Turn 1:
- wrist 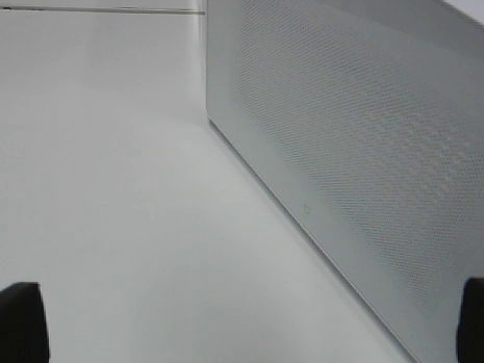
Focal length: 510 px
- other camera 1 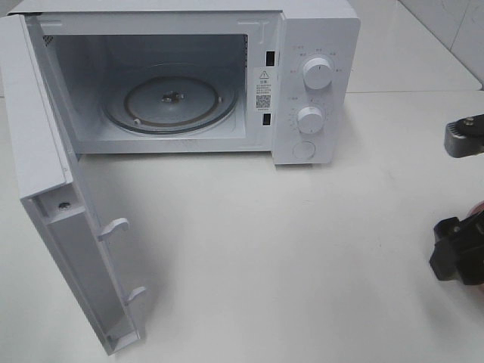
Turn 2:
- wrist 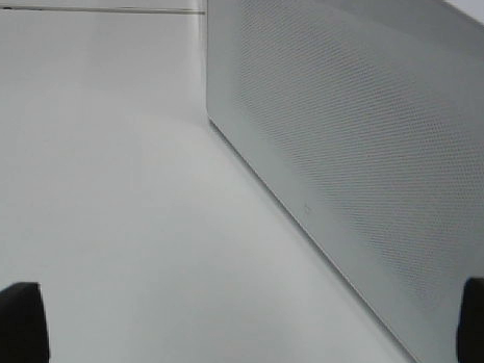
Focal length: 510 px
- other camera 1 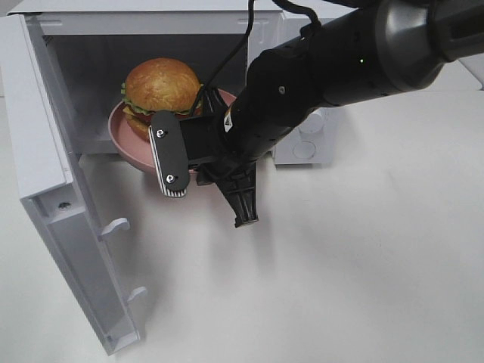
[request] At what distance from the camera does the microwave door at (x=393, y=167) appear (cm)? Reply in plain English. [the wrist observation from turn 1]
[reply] Roughly 30.3 cm from the viewpoint.
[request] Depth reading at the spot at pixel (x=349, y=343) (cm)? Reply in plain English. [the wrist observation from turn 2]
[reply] The depth is 37.7 cm.
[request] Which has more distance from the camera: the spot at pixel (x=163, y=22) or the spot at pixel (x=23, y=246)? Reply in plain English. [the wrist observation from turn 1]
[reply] I'd go with the spot at pixel (x=163, y=22).
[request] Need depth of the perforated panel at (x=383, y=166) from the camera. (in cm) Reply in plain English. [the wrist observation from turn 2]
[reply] Roughly 31.2 cm from the viewpoint.
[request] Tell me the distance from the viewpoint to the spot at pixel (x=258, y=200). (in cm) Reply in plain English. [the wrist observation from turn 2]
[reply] Its depth is about 46.8 cm.
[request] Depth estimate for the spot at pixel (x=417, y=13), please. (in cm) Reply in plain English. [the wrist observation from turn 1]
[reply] About 24.9 cm from the camera.
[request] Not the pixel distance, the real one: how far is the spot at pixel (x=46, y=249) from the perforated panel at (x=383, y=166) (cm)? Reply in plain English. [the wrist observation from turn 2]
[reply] approx 27.7 cm
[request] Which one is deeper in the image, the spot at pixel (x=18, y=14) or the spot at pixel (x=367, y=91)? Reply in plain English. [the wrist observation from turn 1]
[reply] The spot at pixel (x=18, y=14) is further away.
